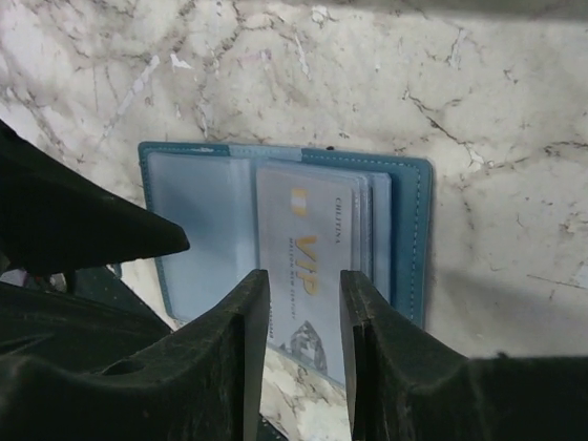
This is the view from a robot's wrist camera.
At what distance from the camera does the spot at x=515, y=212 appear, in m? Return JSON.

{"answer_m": 0.138}

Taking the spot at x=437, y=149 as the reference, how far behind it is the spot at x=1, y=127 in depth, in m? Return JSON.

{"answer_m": 0.034}

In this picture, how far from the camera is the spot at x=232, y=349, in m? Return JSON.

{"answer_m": 0.087}

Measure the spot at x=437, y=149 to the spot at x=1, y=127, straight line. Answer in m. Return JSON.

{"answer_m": 0.167}

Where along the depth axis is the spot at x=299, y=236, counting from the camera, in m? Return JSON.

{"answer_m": 0.190}

